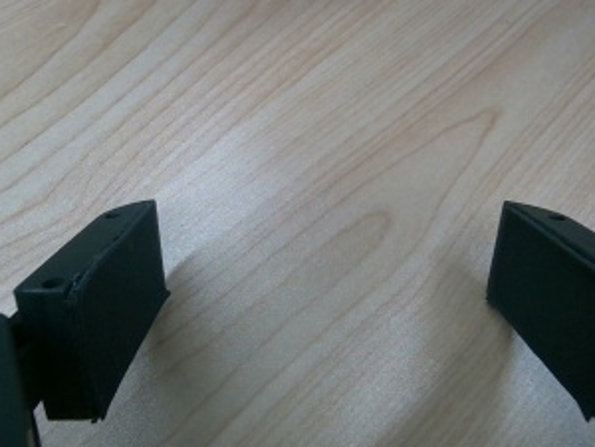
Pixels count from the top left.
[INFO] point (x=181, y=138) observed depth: 4.9 inches
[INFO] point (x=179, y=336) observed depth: 3.9 inches
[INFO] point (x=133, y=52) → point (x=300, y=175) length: 2.8 inches
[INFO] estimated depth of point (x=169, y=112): 5.1 inches
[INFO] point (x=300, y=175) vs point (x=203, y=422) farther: point (x=300, y=175)
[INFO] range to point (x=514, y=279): 3.2 inches
